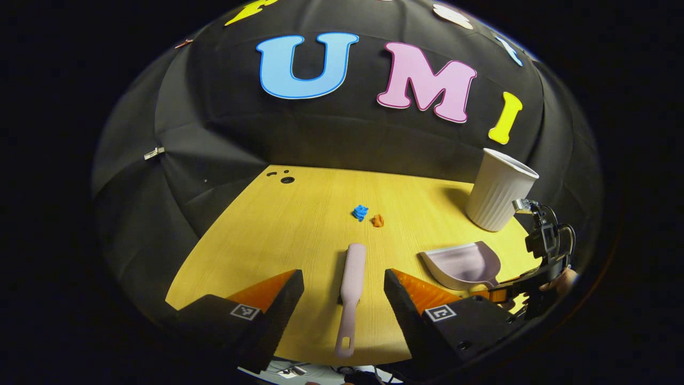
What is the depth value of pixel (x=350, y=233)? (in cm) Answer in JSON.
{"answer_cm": 40.7}
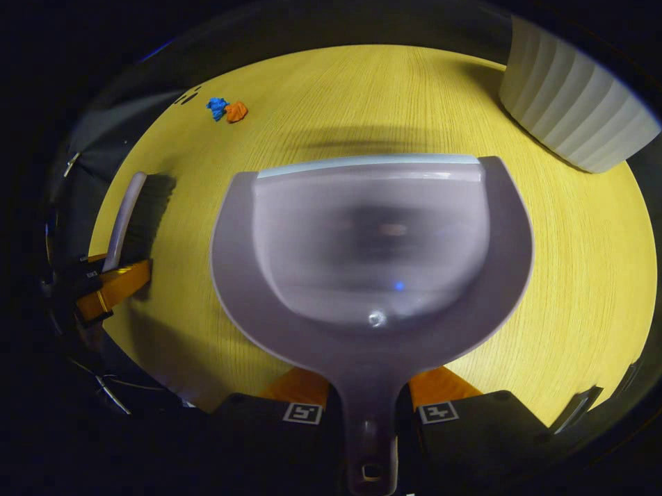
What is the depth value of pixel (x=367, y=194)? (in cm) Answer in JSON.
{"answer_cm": 14.2}
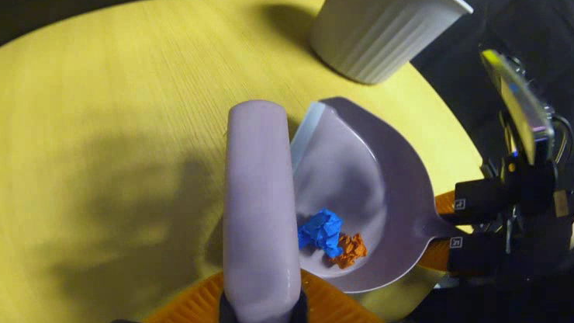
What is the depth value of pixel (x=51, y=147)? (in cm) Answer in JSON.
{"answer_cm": 16.9}
